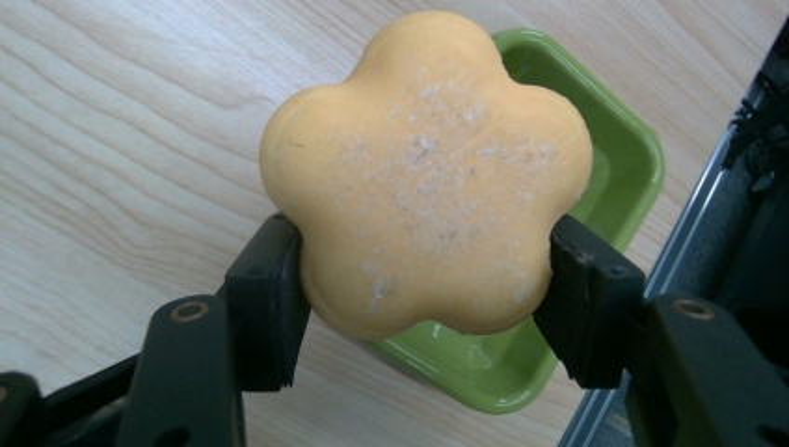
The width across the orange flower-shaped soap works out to 59 millimetres.
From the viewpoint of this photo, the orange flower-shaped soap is 70 millimetres away.
